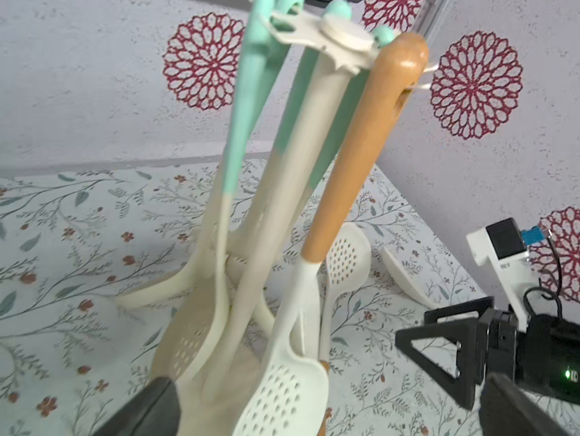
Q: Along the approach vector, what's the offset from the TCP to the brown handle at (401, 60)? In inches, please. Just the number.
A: 3.5
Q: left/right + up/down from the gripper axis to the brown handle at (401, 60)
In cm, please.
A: 2.6 right, then 7.1 up
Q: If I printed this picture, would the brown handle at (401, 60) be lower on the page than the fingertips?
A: no
